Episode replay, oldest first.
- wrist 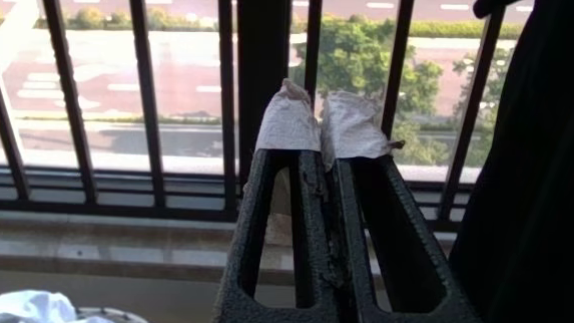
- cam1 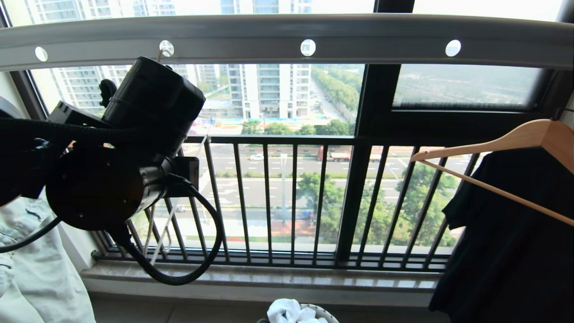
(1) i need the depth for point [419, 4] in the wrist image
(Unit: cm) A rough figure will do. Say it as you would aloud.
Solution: Ninety-six centimetres.
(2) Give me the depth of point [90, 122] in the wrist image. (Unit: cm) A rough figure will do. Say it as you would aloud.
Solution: One hundred fourteen centimetres.
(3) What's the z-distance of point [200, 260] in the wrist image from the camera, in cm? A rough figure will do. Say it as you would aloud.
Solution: One hundred twenty centimetres.
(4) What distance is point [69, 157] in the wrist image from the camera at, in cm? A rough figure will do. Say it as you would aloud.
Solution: One hundred twenty-two centimetres.
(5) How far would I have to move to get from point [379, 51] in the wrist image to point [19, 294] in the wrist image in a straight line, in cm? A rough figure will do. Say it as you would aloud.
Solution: Sixty-eight centimetres.
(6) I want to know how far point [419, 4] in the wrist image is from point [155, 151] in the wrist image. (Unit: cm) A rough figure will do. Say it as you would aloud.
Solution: Fifty centimetres.
